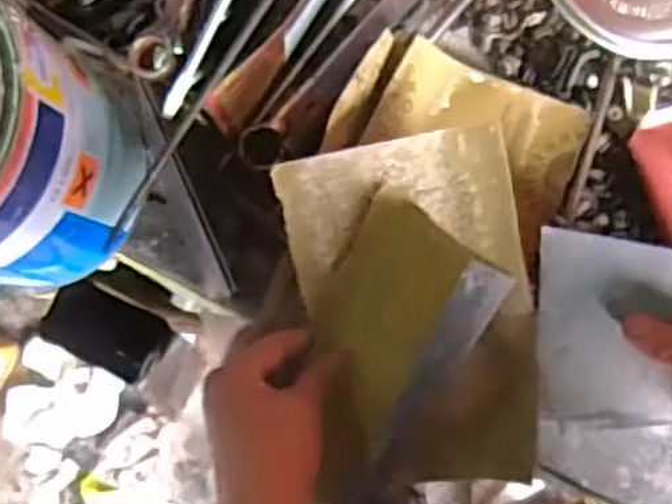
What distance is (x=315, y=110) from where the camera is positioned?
57.6cm

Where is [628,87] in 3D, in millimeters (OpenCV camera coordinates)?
(194, -109, 583)

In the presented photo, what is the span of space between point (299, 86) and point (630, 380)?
290 millimetres

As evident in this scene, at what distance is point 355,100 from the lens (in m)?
0.560

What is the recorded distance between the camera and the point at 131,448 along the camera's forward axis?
1.339 metres

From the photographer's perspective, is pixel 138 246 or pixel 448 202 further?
pixel 138 246

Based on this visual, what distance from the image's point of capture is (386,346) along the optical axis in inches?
21.13

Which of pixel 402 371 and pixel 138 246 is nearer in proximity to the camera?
pixel 402 371

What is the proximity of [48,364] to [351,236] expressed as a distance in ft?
3.162

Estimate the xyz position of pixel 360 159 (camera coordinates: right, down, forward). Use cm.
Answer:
(1.5, -5.7, 53.1)

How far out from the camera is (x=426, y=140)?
53.4 cm

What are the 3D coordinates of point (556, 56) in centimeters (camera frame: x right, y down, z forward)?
(14.9, -13.2, 59.3)

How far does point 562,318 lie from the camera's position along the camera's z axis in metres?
0.524

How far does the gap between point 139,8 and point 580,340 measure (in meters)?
0.356

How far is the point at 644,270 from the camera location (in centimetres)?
50.1

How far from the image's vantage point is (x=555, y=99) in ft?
1.893

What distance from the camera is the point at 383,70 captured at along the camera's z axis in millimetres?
564

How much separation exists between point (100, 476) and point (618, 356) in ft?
3.355

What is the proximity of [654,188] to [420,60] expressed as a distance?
16.9cm

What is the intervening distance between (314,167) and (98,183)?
0.432ft
